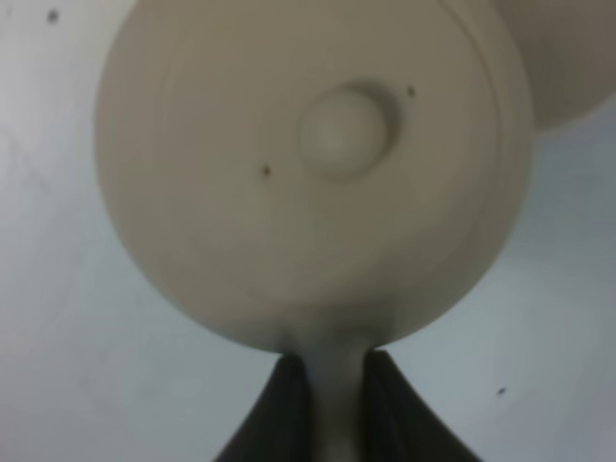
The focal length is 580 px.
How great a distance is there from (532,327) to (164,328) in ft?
0.539

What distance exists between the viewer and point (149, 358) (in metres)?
0.251

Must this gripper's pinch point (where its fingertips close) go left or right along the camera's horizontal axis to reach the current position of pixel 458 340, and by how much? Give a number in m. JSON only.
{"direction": "right", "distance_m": 0.064}

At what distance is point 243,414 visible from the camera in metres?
0.263

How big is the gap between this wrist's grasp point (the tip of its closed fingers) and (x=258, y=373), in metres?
0.144

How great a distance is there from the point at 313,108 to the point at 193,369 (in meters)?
0.135

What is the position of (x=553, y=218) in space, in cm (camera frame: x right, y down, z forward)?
(10.6, -0.6, 25.6)

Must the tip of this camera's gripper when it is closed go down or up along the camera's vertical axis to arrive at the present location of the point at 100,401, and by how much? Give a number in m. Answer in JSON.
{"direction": "down", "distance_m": 0.043}

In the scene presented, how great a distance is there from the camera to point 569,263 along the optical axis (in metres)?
0.263

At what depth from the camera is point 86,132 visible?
0.221 meters

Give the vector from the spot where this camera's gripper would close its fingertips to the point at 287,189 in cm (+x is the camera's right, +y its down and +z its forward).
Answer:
(-0.9, -4.3, 5.8)

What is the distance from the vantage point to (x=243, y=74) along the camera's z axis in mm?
169

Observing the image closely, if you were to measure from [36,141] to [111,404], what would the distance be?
11.5 centimetres

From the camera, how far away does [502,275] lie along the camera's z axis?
26.0cm

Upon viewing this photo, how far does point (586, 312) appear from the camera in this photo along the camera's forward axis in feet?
0.888

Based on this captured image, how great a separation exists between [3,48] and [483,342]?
228 mm

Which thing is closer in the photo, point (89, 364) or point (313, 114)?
point (313, 114)

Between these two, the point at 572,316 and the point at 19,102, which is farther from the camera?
the point at 572,316

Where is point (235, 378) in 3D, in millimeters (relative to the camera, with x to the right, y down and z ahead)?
(-33, 64, 258)

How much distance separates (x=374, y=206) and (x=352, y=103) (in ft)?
0.105

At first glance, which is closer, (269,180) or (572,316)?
(269,180)

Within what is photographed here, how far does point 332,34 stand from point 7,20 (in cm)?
12.0

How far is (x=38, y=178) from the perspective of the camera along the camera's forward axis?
22.4 centimetres

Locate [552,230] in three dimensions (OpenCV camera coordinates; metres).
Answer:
(0.106, -0.001, 0.258)

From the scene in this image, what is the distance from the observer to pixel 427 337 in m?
0.264
